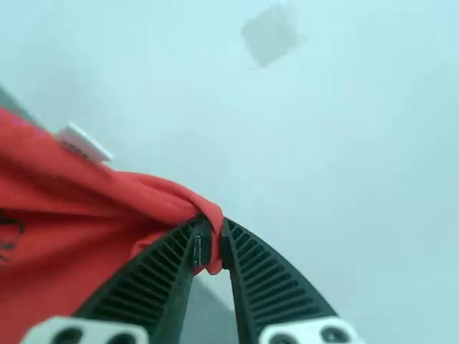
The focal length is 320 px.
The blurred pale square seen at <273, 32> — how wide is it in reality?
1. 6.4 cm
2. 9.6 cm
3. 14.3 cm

1

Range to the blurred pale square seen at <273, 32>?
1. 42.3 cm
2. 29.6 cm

1

